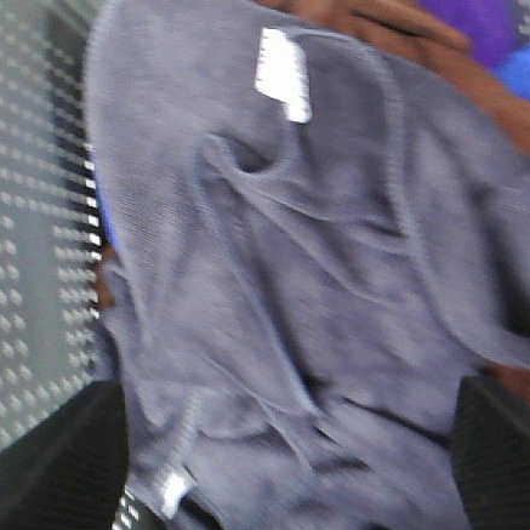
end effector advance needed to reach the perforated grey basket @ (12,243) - 0.139 meters.
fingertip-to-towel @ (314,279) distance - 0.164 meters.
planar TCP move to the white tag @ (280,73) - Left by 0.000 meters and up by 0.059 meters.
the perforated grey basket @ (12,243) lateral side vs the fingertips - Left.
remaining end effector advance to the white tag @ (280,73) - 0.147 meters.
